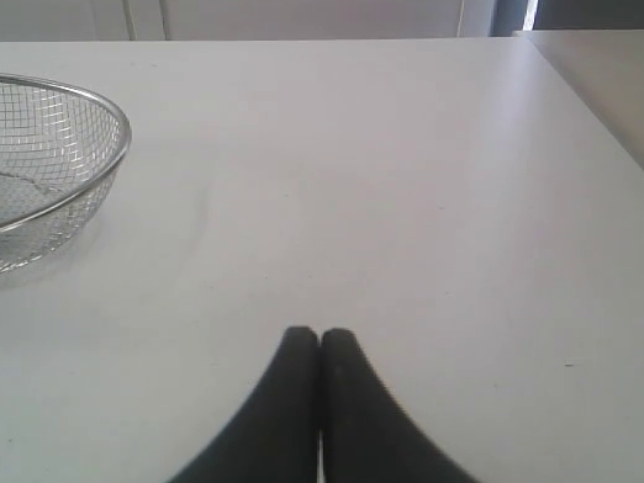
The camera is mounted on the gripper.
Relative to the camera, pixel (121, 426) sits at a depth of 11 inches.
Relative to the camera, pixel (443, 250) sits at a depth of 15 inches.
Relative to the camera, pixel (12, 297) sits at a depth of 14 inches.
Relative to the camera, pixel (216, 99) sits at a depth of 22 inches.
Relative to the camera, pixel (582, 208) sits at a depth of 17 inches.
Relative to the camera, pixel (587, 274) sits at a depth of 15 inches.
